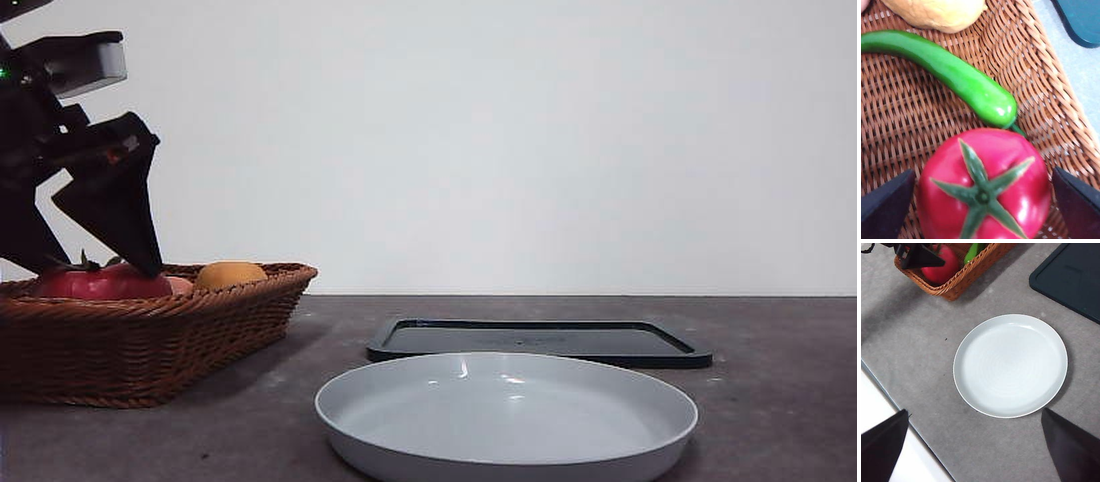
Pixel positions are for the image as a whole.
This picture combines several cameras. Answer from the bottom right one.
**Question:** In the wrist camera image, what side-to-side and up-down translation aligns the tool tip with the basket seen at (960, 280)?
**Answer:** 2.7 centimetres left, 6.2 centimetres up

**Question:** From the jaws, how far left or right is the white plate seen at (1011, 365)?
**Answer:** 6.0 centimetres right

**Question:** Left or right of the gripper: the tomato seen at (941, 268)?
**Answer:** left

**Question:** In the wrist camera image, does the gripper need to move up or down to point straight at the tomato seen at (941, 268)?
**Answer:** up

